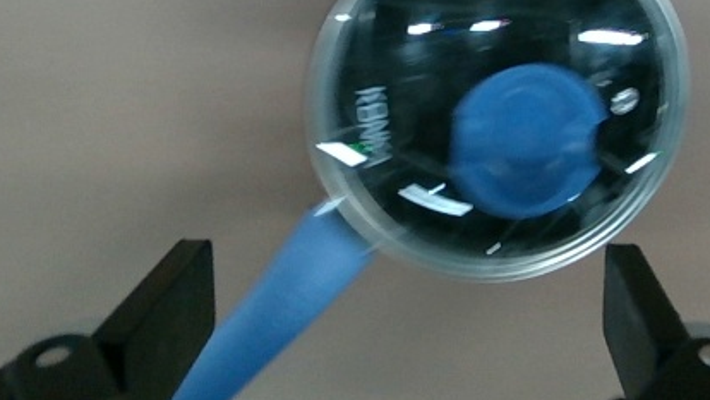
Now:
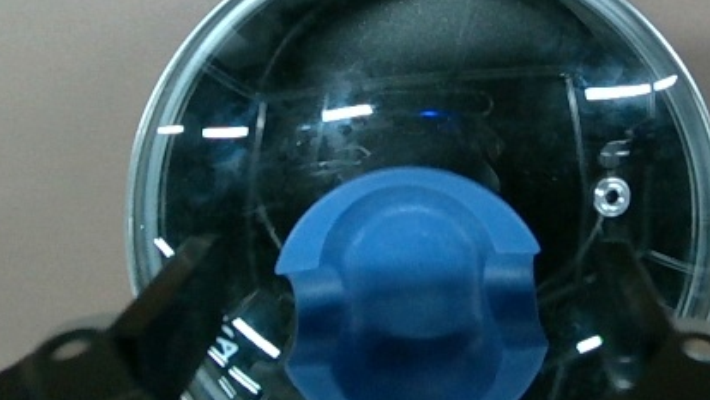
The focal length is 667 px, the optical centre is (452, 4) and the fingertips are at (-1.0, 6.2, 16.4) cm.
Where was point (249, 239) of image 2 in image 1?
[397, 94]
